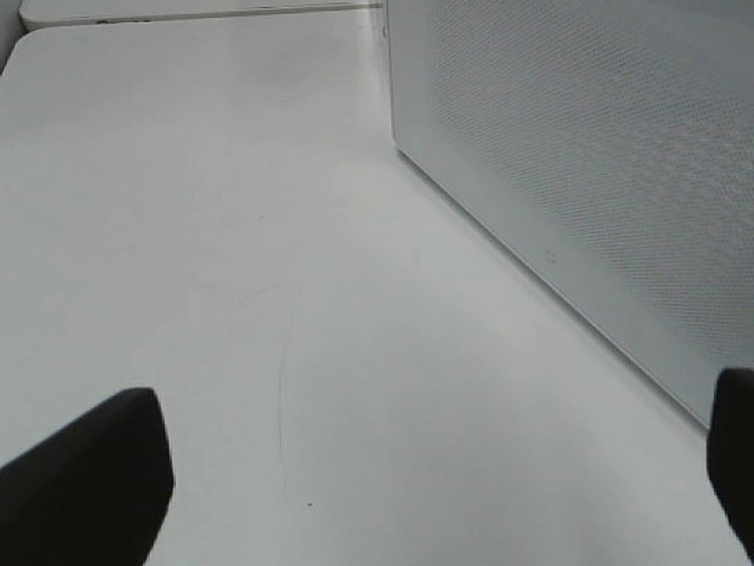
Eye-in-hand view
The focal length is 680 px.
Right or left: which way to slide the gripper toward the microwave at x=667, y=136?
Right.
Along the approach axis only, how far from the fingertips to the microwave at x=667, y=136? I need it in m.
0.206 m.
